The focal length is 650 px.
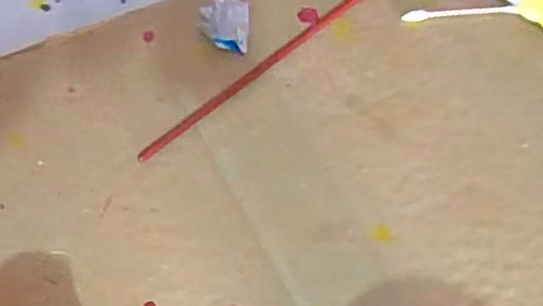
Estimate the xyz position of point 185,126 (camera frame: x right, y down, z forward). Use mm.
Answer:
(-44, -13, 326)

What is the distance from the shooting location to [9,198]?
0.293 m

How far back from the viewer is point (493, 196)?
0.325 meters

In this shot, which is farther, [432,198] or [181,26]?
[181,26]

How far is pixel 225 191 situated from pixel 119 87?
0.080 meters

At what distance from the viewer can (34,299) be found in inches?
10.62

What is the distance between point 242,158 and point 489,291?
128mm

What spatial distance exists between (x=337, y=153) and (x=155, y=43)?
115 millimetres

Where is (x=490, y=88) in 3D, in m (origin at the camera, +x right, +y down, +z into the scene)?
(0.110, -0.031, 0.358)

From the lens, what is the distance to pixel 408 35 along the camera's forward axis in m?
0.372

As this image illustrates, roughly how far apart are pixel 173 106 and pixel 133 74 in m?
0.029

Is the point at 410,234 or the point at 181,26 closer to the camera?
the point at 410,234

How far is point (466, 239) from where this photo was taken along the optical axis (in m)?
0.312

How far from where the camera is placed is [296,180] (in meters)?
0.319

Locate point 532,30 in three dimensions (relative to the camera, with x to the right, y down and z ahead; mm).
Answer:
(136, -63, 379)

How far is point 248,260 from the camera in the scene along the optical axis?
295mm

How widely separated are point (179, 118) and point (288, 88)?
0.060m

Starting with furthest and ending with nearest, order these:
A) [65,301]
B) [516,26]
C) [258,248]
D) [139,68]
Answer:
[516,26]
[139,68]
[258,248]
[65,301]

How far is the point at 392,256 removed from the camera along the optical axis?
0.997 feet

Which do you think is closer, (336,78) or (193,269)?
(193,269)

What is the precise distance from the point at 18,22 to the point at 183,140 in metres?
0.129

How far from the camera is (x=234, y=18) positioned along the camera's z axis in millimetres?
362

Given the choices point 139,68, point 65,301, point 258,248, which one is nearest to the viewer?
point 65,301
